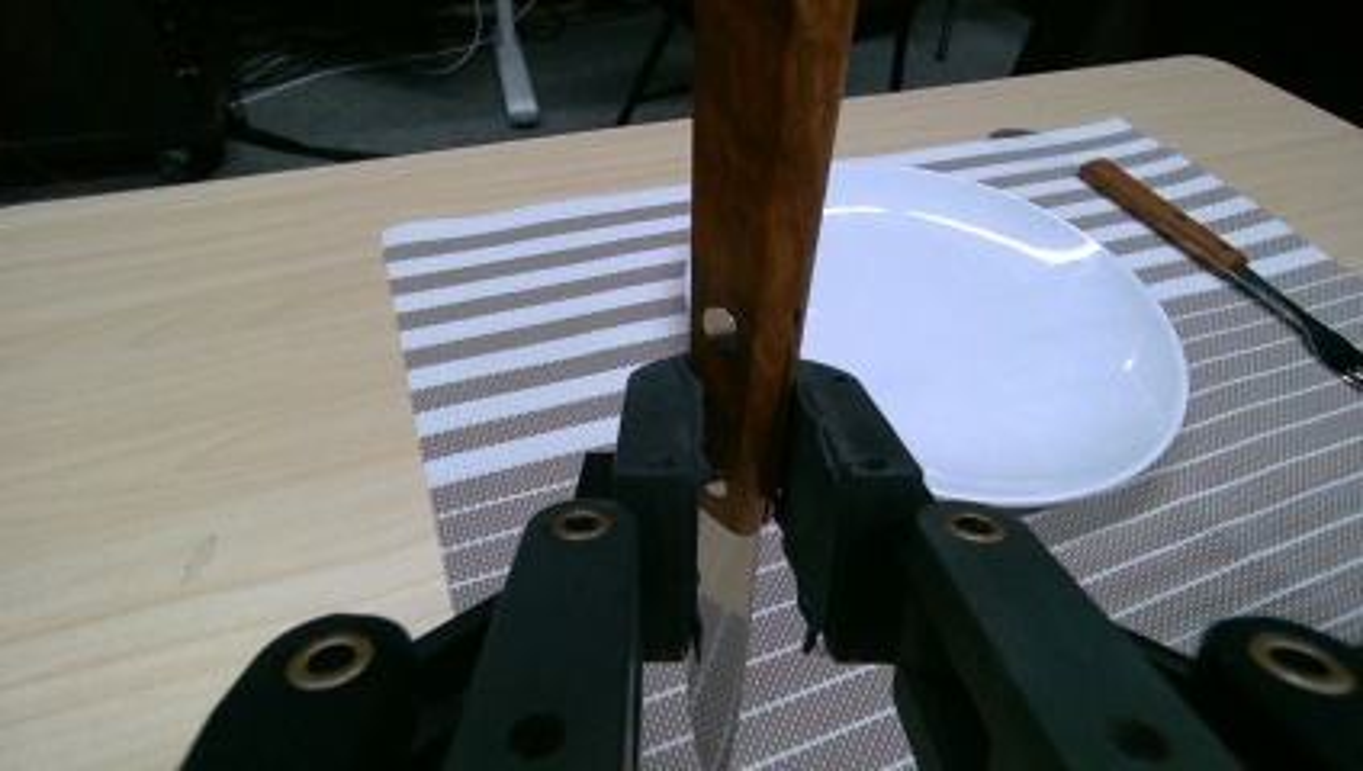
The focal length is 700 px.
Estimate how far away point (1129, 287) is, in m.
0.302
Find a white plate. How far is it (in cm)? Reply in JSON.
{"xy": [1001, 335], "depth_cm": 29.5}
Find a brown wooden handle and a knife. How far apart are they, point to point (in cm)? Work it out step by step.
Brown wooden handle: pixel (1104, 175), depth ≈ 38.3 cm
Knife: pixel (773, 43), depth ≈ 6.7 cm
Offset in the image plane ≈ 24.0 cm
Depth offset = 38.3 − 6.7 = 31.6 cm
Straight-line distance = √(offset in the image plane² + depth offset²) = √(24.0² + 31.6²) = 39.7 cm
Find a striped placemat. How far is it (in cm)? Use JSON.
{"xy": [538, 290], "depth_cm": 30.4}
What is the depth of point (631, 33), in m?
2.020
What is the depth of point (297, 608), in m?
0.204
